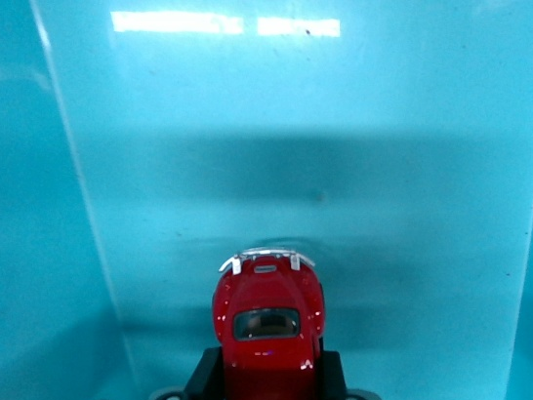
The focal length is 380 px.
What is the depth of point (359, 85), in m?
0.168
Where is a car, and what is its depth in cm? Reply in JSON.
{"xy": [269, 301], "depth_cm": 13.8}
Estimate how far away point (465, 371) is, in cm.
22.5
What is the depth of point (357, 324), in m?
0.210
